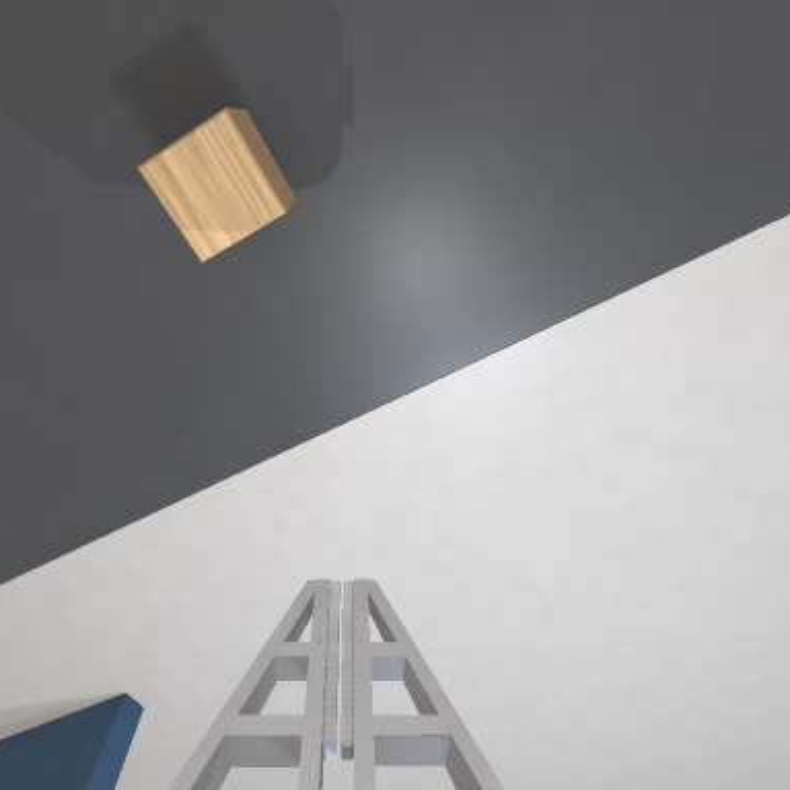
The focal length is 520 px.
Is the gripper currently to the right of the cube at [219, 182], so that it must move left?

Yes.

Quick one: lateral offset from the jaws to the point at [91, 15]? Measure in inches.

Maybe 4.9 in left.

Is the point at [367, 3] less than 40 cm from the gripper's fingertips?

Yes.

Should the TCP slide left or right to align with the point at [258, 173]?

Left.

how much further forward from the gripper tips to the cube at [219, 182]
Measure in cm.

17.8 cm from the fingertips.

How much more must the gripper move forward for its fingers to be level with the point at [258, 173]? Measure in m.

About 0.178 m.

